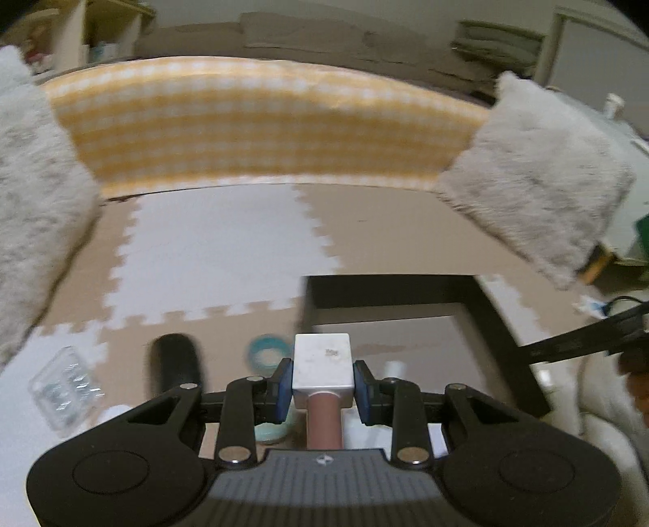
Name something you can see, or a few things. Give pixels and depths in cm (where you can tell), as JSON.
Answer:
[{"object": "yellow checked bolster", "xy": [264, 130], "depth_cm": 43.3}, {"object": "black box", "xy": [503, 345], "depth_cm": 26.7}, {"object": "brown handle", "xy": [324, 422], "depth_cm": 12.5}, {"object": "clear packet", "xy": [63, 385]}, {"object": "teal ring", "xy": [268, 355]}, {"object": "black case", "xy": [177, 361], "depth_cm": 22.7}]

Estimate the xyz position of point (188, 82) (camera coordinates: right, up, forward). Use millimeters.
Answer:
(-196, 310, 326)

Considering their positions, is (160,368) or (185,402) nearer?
(185,402)

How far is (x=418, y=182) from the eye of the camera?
0.62m

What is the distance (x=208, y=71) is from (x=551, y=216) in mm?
631

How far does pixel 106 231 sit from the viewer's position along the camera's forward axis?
0.37 metres

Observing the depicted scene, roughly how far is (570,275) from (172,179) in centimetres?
79.0

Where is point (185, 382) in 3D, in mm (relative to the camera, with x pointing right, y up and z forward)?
(-110, -69, 217)

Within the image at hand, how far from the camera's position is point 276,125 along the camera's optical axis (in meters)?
0.43

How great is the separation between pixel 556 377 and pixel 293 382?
38.3 centimetres

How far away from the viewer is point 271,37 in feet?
3.44

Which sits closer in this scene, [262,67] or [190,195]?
[262,67]

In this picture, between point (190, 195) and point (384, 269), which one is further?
point (190, 195)

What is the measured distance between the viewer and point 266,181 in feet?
1.71

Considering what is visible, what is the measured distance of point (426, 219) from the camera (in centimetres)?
53.2

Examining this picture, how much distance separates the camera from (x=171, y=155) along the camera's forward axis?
0.42 meters

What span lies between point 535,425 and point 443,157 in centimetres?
64.3

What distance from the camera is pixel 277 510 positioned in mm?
45
